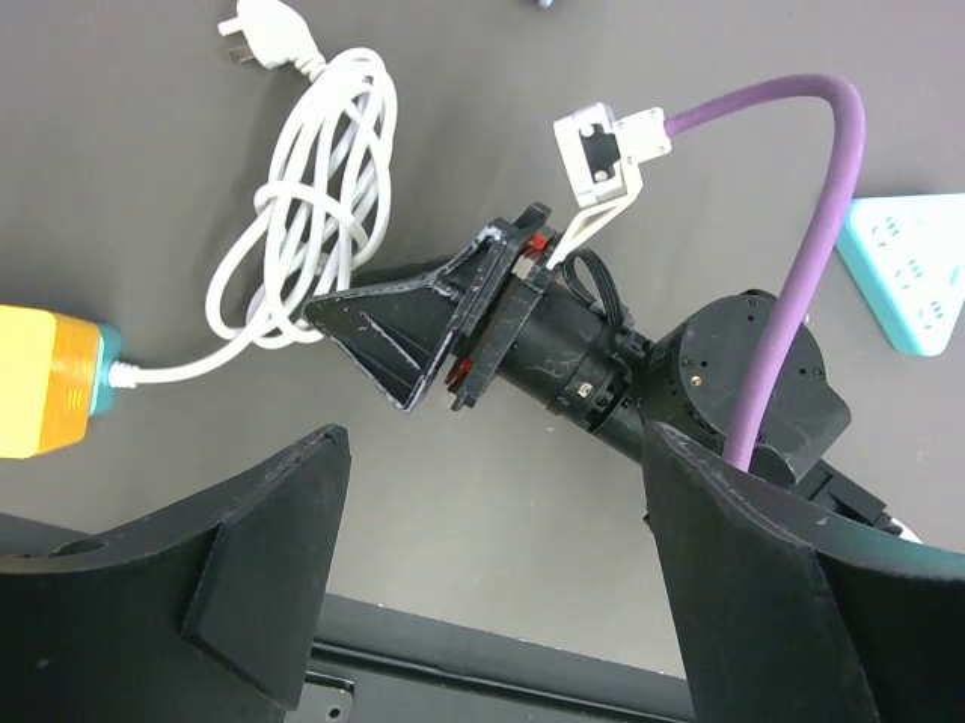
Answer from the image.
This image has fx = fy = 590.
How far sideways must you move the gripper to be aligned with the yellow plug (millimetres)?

left by 184 millimeters

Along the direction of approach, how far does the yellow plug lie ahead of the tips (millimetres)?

about 75 millimeters

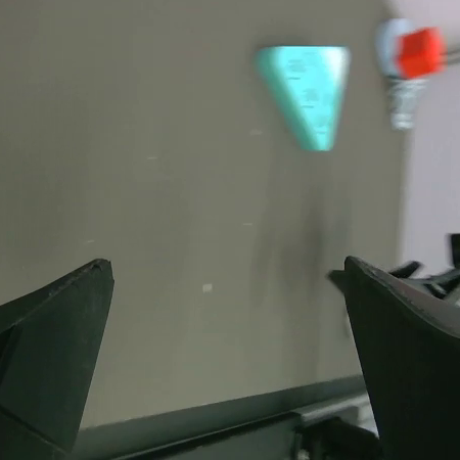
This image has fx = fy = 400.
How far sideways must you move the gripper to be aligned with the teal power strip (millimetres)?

right by 91 millimeters

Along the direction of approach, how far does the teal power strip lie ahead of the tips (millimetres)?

about 354 millimeters

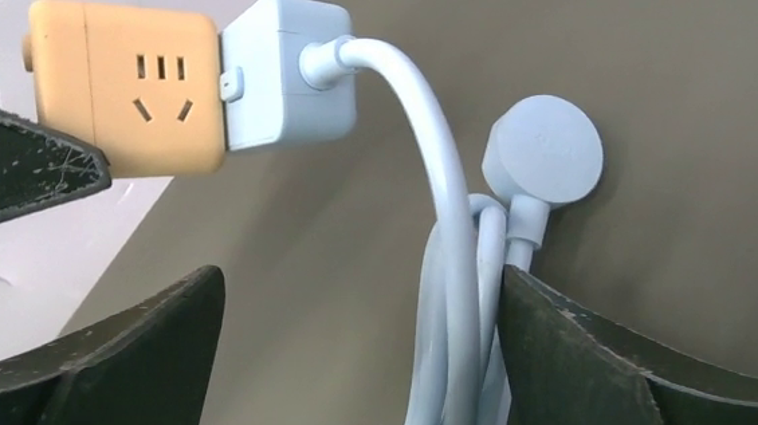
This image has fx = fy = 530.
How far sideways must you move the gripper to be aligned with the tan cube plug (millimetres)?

left by 73 millimeters

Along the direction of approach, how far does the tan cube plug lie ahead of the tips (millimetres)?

about 56 millimeters

